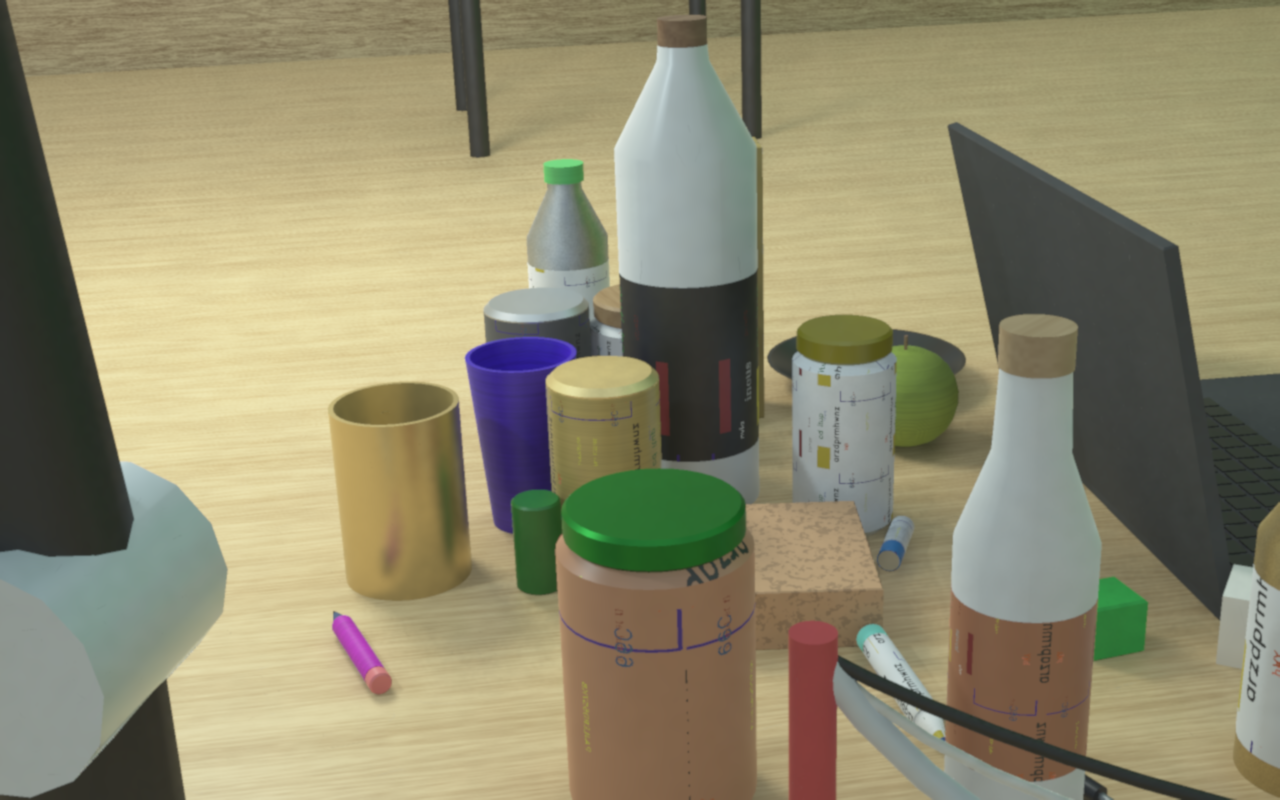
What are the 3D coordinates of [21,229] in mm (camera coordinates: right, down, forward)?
(-194, -53, 494)

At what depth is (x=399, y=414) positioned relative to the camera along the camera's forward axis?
95.9 centimetres

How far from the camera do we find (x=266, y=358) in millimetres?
1355

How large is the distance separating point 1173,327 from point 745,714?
0.302 metres

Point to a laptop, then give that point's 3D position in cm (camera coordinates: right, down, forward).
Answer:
(1128, 366), at (27.3, -1.9, 88.2)

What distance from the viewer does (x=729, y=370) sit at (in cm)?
98.7

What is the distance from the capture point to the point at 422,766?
2.489ft

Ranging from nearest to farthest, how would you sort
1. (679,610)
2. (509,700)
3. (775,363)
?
(679,610) → (509,700) → (775,363)

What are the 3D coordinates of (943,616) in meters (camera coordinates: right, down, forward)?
(0.170, 0.121, 0.881)

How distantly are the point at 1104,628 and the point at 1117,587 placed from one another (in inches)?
1.12

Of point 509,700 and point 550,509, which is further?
point 550,509

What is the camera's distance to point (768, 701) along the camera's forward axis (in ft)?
2.635

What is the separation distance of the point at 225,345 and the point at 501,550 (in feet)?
1.702

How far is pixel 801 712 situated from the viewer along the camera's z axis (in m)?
0.395

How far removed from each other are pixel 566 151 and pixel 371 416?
125.9cm

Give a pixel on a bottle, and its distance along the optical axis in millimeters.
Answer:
[1025,574], 628 millimeters

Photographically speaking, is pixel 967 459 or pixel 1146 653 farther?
pixel 967 459

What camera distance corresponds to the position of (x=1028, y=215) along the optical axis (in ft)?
3.213

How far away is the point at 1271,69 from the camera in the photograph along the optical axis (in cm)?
260.4
